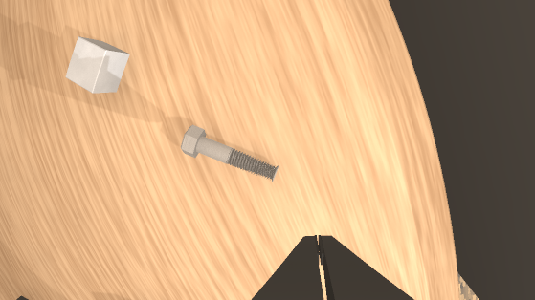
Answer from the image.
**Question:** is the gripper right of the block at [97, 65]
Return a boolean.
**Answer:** true

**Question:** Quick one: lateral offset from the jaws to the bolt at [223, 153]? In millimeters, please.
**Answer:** left: 77 millimeters

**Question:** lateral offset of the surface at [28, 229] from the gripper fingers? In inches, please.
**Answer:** left: 16.5 inches

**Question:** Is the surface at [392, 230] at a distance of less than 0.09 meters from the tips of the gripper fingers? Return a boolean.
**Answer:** false

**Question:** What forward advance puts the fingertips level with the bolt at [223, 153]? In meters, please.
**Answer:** 0.093 meters

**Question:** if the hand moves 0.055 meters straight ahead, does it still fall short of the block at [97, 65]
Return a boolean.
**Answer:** true

